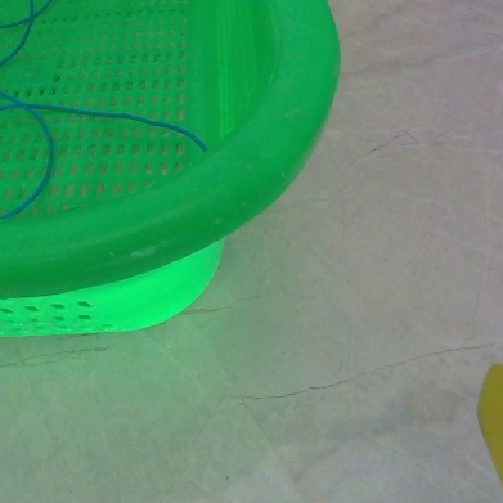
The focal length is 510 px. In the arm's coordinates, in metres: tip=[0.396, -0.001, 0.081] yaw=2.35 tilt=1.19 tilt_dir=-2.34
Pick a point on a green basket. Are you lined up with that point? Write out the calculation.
Green basket: at (188, 18)
Where the gripper would land if lowered straight down: (240, 486)
Offset right in the picture ≈ -0.021 m
Offset up in the picture ≈ 0.243 m
Picture right, in the arm's axes = (cos(yaw), sin(yaw)) = (cos(2.35), sin(2.35)) = (-0.703, 0.711)
Picture up, in the arm's axes = (-sin(yaw), cos(yaw)) = (-0.711, -0.703)
Move = offset right · picture right + offset up · picture up = -0.021 · (-0.703, 0.711) + 0.243 · (-0.711, -0.703) = (-0.158, -0.186) m
Target = tip + move = (0.396, -0.001) + (-0.158, -0.186) = (0.238, -0.187) m
Distance to move = √((-0.158)² + (-0.186)²) = 0.244 m
Lined up (within 0.02 m)? 0.244 ≥ 0.02, so no
